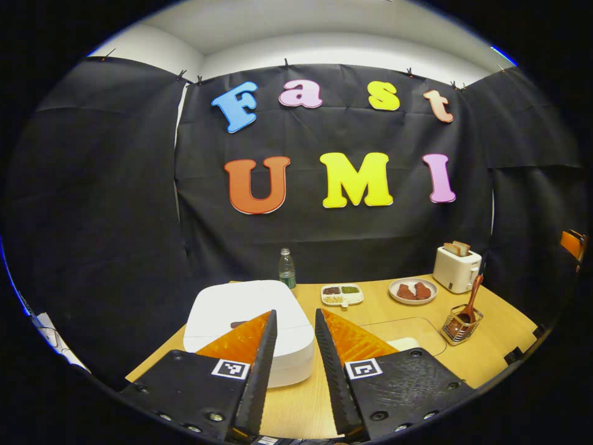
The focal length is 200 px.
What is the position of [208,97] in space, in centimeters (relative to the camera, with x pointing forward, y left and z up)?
(84.6, 52.4, 83.2)

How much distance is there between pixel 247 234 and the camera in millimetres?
911

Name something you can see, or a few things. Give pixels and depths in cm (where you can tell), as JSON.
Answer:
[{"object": "water bottle", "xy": [286, 269]}, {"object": "small divided dish", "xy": [341, 294], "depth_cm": 70.2}, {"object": "wooden spoon", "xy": [471, 300]}, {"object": "white rice cooker", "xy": [244, 305]}, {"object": "wire chopstick holder", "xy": [461, 324]}]

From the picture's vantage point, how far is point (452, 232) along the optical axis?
824 mm

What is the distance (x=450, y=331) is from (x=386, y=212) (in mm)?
672

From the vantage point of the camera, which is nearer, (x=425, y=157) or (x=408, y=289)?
(x=408, y=289)

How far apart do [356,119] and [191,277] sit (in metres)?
1.279

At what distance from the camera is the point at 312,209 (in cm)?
90.2

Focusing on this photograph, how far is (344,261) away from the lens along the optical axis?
904 mm

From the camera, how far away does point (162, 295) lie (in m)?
0.729

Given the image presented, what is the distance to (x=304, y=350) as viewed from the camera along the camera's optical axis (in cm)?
25.0

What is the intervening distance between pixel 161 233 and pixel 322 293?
31.13 inches

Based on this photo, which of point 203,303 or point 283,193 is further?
point 283,193

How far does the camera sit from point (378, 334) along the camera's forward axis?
440mm

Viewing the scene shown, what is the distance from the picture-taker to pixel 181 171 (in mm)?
876

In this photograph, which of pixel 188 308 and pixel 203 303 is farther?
pixel 188 308

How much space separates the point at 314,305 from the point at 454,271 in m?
0.563

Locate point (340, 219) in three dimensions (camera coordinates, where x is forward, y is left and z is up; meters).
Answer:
(0.897, -0.204, 0.015)
